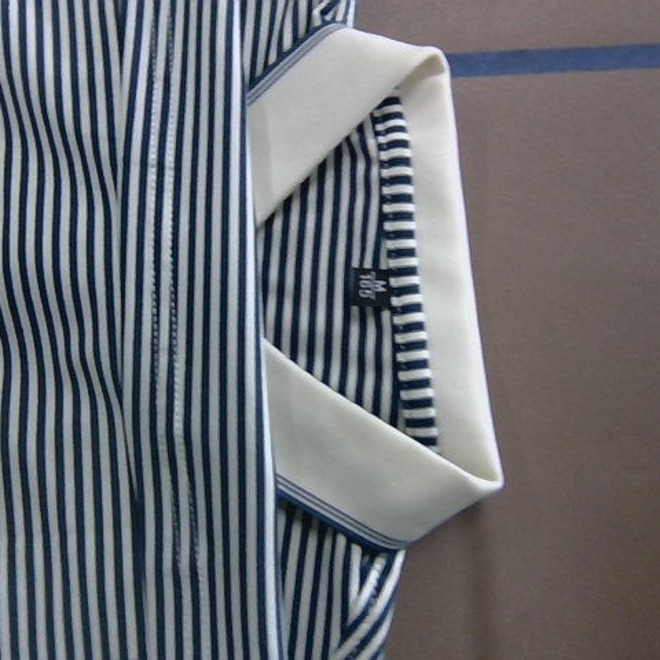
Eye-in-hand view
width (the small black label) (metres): 0.013
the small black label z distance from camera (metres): 0.229
